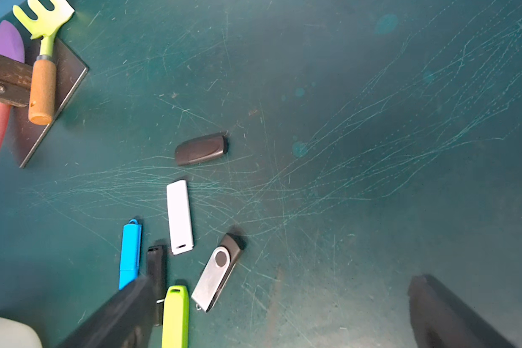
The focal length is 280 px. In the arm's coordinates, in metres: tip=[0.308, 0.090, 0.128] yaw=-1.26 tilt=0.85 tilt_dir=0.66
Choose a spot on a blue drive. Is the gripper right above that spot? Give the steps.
Blue drive: at (130, 246)
Going straight down, the gripper lands at: (336, 270)
Error right in the picture ~ -0.188 m
Error up in the picture ~ 0.012 m
Picture right, in the arm's axes = (cos(yaw), sin(yaw)) = (cos(-1.26), sin(-1.26)) = (0.306, -0.952)
Picture up, in the arm's axes = (-sin(yaw), cos(yaw)) = (0.952, 0.306)
Move = error right * picture right + error up * picture up = -0.188 * (0.306, -0.952) + 0.012 * (0.952, 0.306) = (-0.046, 0.183) m
Target = tip + move = (0.308, 0.090) + (-0.046, 0.183) = (0.262, 0.273) m
Length of the move = sqrt((-0.046)**2 + 0.183**2) = 0.189 m
Lined up (within 0.02 m)? 0.189 >= 0.02, so no
